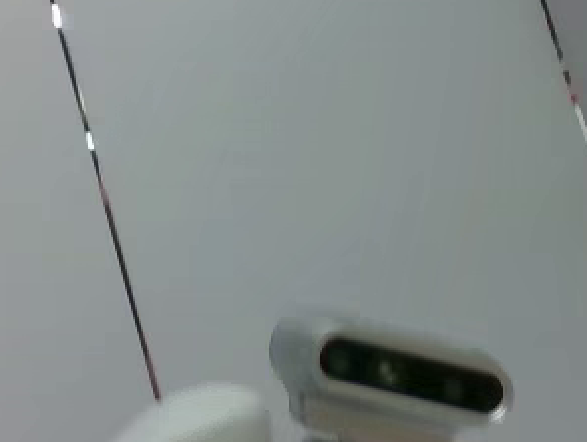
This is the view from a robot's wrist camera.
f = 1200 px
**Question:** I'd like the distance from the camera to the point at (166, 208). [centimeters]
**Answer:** 93.9

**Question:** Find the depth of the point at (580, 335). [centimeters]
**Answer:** 98.2

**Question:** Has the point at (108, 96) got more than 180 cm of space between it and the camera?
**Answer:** no

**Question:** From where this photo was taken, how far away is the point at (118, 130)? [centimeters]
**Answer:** 94.0

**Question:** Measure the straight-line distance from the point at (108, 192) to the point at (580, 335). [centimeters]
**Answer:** 39.6

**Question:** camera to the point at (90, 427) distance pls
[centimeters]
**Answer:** 90.5

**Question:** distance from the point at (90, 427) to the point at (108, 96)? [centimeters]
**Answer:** 24.9

